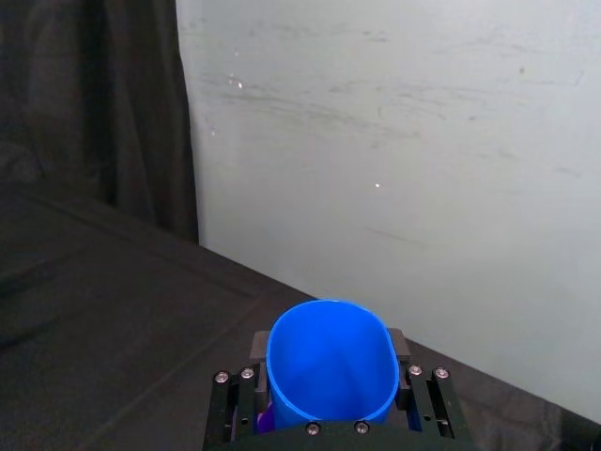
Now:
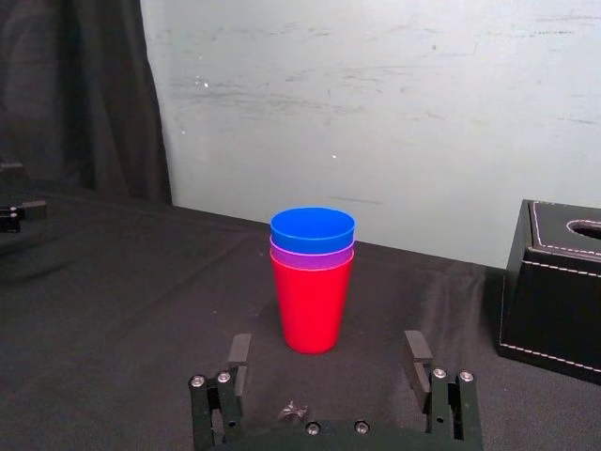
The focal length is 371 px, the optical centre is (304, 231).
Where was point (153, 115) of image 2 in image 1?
[181, 114]
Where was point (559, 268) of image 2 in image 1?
out of view
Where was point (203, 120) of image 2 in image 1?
[234, 124]
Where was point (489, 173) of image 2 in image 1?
[571, 235]
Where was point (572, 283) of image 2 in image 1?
out of view
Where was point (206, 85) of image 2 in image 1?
[240, 85]
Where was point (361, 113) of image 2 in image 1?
[415, 140]
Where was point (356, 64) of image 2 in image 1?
[416, 81]
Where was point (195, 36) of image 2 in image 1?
[232, 28]
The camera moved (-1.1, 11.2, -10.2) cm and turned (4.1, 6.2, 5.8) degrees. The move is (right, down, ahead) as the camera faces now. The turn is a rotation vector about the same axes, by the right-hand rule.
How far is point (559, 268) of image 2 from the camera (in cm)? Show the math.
Same point in image 1: out of view, so can't triangulate
Estimated depth ≈ 24.8 cm
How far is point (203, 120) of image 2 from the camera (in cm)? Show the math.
Same point in image 1: (234, 124)
Lens distortion: small
Corrected for the turn = (234, 124) rotated by (-4.1, -6.2, -5.8) degrees = (184, 159)
Disparity in y = 159 - 120 = 39 px
Pixels from centre = 159 - 231 = -72 px
Depth = (focal length * move down - pixels from centre * move ahead) / disparity = (371 * 11.2 - (-72) * (-10.2)) / 39 = (4155.2 - 734.4) / 39 = 3420.8 / 39 = 87.7 cm
